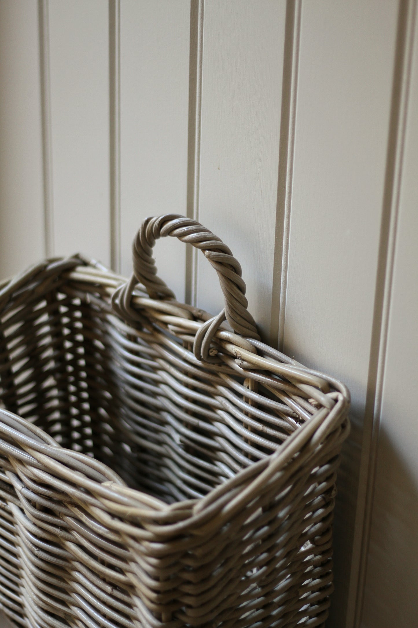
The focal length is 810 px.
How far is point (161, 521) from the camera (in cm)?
49.5
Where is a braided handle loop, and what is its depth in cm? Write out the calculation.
Position in the image: (210, 252)
Endpoints: (141, 226), (259, 337)
Apparent size = √((259 - 141)² + (337 - 226)²) = 162 px
Physical size ≈ 13.0 cm
Depth = focal length × physical size / apparent size = 810 × 13.0 / 162 = 65.0 cm
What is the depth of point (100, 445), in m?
0.841
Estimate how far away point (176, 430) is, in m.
0.737
